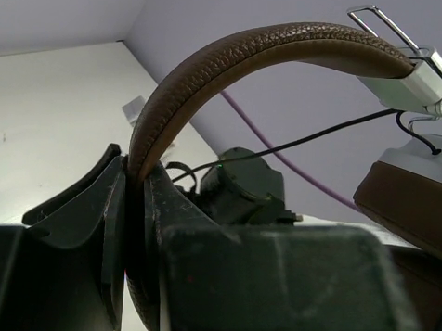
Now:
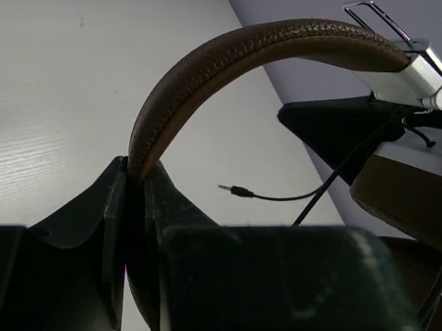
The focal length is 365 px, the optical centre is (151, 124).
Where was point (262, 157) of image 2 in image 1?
hidden
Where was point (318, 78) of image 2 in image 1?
[228, 118]
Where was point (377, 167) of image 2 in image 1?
moved
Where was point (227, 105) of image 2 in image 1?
hidden
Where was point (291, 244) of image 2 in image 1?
on the gripper
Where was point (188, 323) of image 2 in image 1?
on the gripper
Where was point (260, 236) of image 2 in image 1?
on the gripper
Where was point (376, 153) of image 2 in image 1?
moved
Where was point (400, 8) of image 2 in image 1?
hidden
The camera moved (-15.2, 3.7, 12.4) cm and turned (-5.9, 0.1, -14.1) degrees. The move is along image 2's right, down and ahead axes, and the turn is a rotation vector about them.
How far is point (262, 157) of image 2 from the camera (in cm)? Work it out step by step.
Match in image 1: hidden, so can't triangulate
Depth by eye ≈ 64.7 cm
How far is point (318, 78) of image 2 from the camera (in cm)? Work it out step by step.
Match in image 1: (228, 118)
Lens distortion: small
With the camera's turn undone = (228, 118) rotated by (5.9, -0.1, 14.1) degrees = (231, 100)
Disparity in x = 231 - 318 = -87 px
Pixels from centre = 231 - 151 = 80 px
Depth = (focal length * move right - pixels from centre * move ahead) / disparity = (365 * (-15.2) - 80 * 12.4) / (-87) = (-5548 - 992) / (-87) = -6540 / (-87) = 75.2 cm
